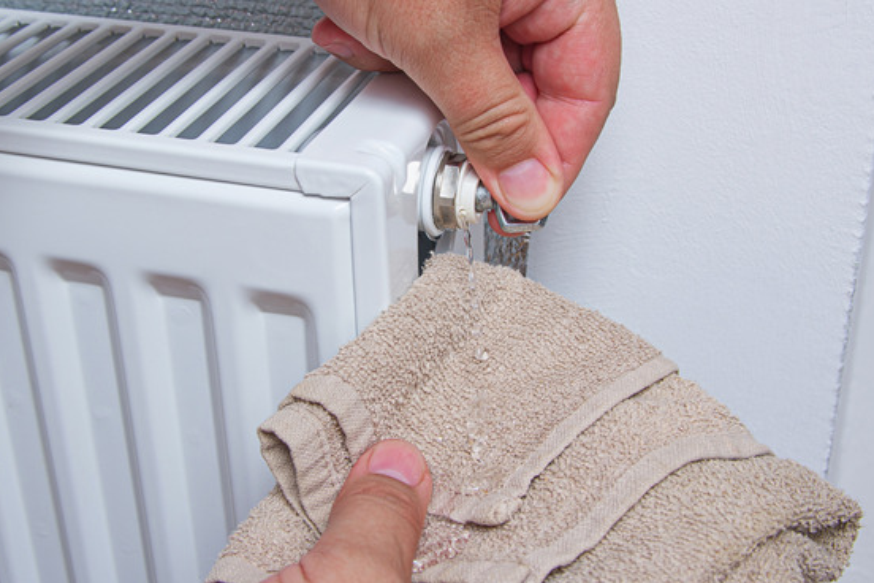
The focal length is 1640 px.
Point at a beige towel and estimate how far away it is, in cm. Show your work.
Location: (554, 495)
Endpoints: (293, 395), (835, 575)
Size in pixels = √((835 − 293)² + (575 − 395)²) = 571 px
Physical size ≈ 21.0 cm
Distance from the camera = focal length × physical size ÷ size in pixels = 1640 × 21.0 ÷ 571 = 60.3 cm
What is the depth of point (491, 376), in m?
0.63
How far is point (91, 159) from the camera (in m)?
0.65
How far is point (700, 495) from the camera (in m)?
0.59
